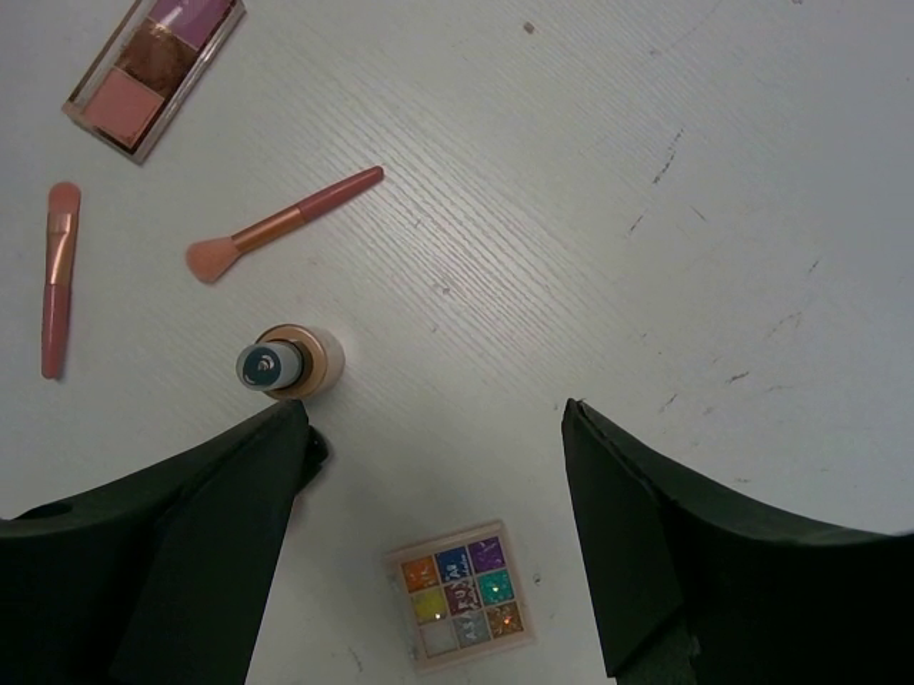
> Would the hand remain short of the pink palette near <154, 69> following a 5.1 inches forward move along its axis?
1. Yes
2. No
1.
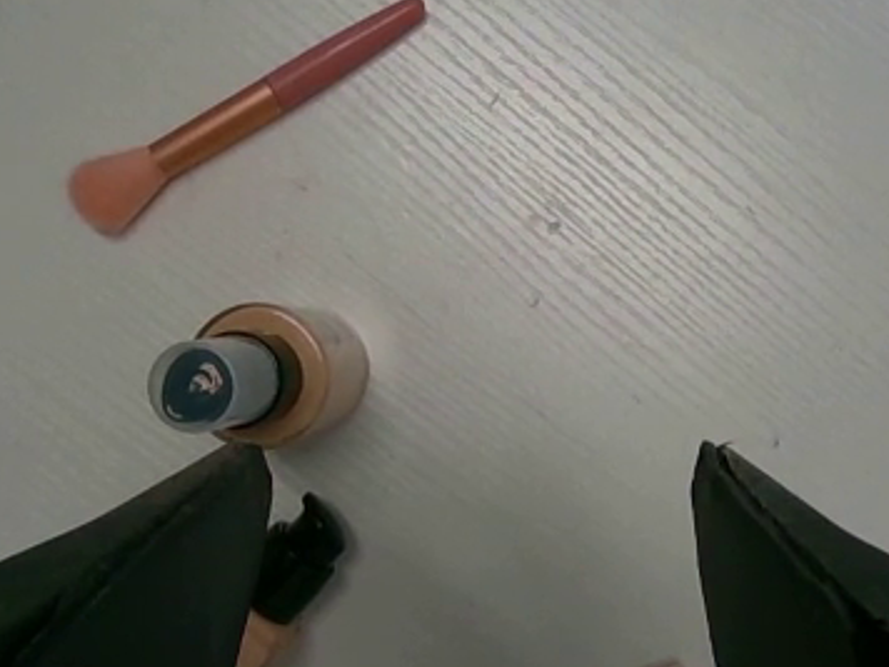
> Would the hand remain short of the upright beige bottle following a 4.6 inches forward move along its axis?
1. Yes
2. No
2.
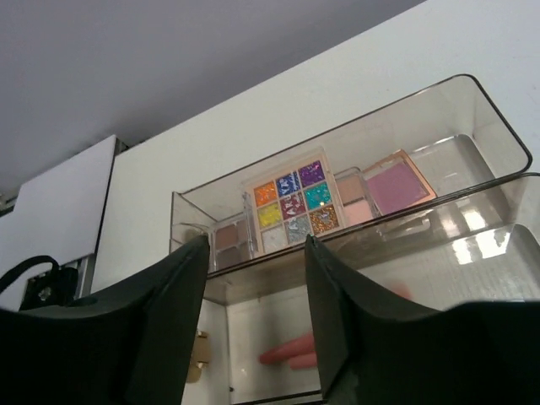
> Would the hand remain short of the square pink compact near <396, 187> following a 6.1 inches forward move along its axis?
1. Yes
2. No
2.
